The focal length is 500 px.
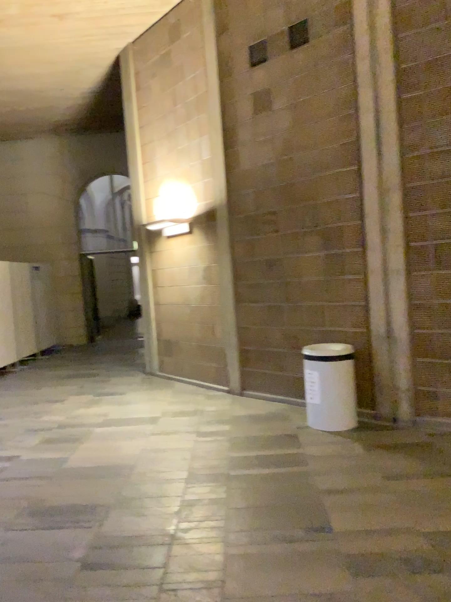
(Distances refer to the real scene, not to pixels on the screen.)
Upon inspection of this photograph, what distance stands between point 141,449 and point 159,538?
1.47 meters

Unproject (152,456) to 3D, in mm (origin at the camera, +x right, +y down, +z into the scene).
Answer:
(-582, 1311, 4066)

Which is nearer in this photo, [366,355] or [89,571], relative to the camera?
[89,571]

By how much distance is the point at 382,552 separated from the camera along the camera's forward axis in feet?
8.26

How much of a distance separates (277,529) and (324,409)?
1801 mm

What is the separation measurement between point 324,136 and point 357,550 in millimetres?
3640

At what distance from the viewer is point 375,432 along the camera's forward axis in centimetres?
428

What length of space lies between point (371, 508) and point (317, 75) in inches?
153

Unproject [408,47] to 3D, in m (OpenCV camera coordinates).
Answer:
(1.56, -2.09, 4.24)

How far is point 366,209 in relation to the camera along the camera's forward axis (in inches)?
180

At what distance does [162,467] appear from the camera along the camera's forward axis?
3.81 m

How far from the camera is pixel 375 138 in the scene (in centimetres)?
446

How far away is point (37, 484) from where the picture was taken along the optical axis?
363 cm

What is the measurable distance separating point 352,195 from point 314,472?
253 cm

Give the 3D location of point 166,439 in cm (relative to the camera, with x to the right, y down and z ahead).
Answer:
(-51, 129, 444)

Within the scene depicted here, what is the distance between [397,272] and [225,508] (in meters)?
2.51

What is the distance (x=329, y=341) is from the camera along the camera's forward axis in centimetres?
493

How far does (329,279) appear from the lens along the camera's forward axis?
491cm

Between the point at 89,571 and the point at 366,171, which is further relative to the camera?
the point at 366,171

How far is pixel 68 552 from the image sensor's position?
2715 mm
